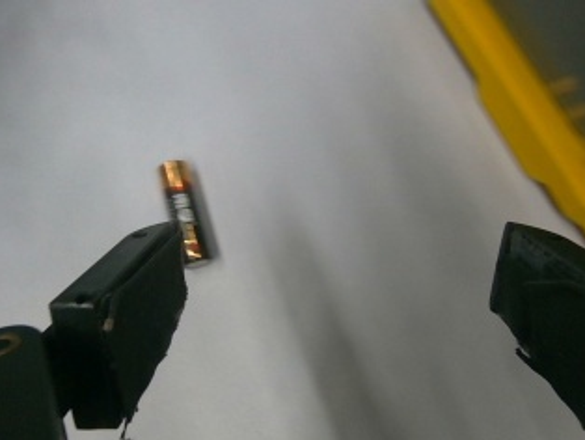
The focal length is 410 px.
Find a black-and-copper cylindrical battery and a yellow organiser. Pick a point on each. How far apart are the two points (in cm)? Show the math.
Black-and-copper cylindrical battery: at (181, 200), depth: about 18.2 cm
Yellow organiser: at (582, 62), depth: about 16.3 cm
Difference in the image plane: about 17.6 cm
Depth difference = 18.2 - 16.3 = 1.9 cm
Total distance = sqrt(difference in the image plane^2 + depth difference^2) = sqrt(17.6^2 + 1.9^2) = 17.7 cm
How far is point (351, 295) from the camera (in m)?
0.185
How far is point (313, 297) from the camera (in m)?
0.184
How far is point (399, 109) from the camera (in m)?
0.212
